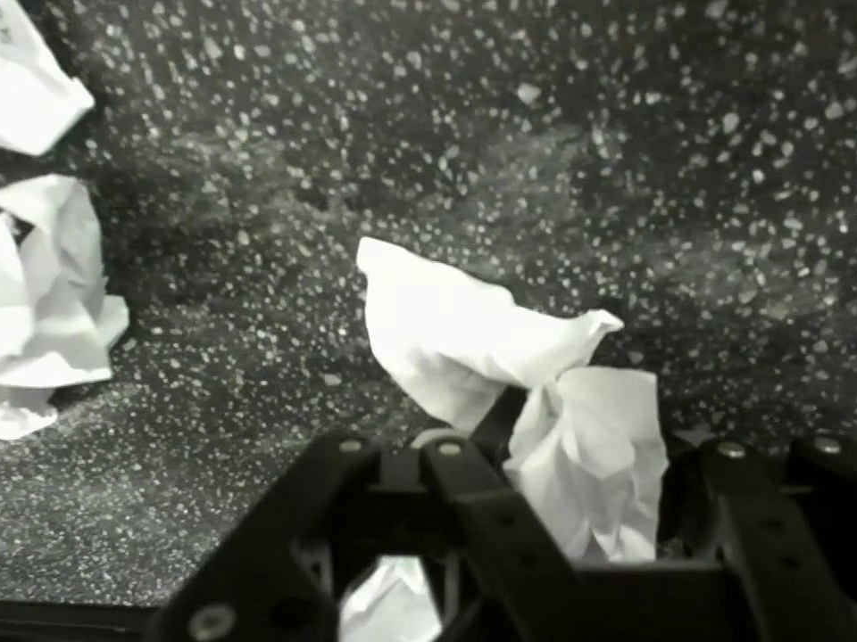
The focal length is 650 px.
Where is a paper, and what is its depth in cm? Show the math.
Location: (458, 341)
Edges: (410, 252), (658, 504)
Size in pixels = √((658 − 410)² + (504 − 252)²) = 354 px
Actual size ≈ 7.7 cm
Depth = focal length × actual size ÷ size in pixels = 650 × 7.7 ÷ 354 = 14.1 cm
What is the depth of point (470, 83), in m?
0.128
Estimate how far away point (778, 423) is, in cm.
15.6
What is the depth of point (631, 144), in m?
0.127
